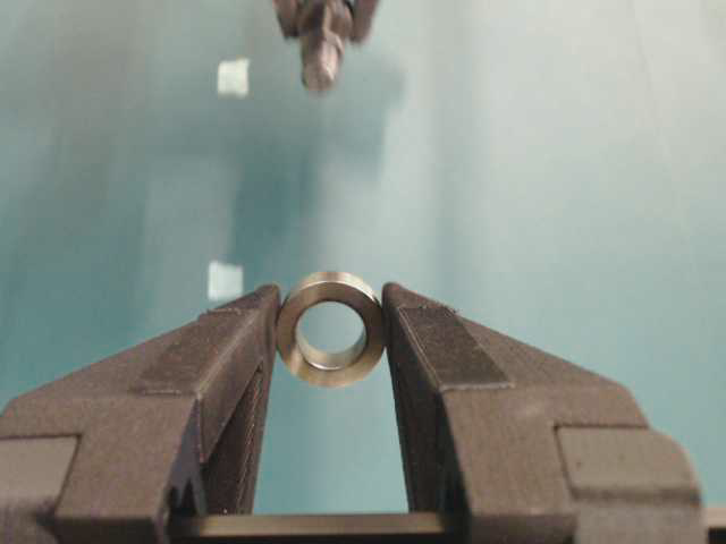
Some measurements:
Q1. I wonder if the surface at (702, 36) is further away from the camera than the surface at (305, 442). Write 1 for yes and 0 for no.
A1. 1

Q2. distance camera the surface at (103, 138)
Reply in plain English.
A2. In this image, the depth of the surface at (103, 138) is roughly 297mm.

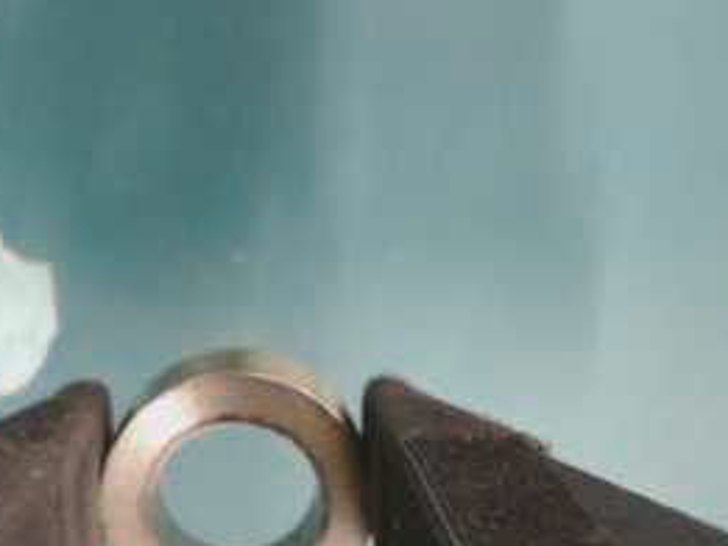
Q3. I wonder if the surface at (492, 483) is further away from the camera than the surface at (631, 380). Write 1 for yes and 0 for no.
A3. 0

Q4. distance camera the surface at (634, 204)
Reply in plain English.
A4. In this image, the depth of the surface at (634, 204) is roughly 220mm.

